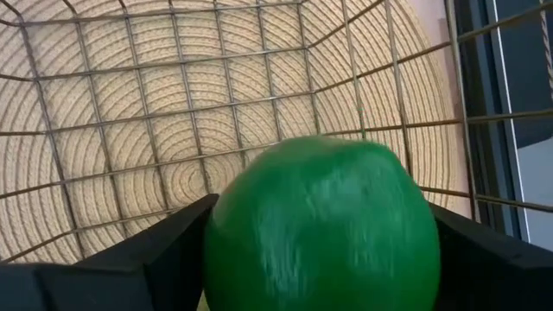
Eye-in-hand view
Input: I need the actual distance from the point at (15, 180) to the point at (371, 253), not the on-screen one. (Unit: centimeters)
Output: Roughly 19.3 cm.
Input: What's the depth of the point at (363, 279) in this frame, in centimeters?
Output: I'd say 6.0 cm.
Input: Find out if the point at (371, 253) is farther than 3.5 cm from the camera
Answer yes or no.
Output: Yes
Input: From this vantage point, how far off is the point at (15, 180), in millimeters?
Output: 156 mm from the camera.
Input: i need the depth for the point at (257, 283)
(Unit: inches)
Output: Estimated at 2.5 in.
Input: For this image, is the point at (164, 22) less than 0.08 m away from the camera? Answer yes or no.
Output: No
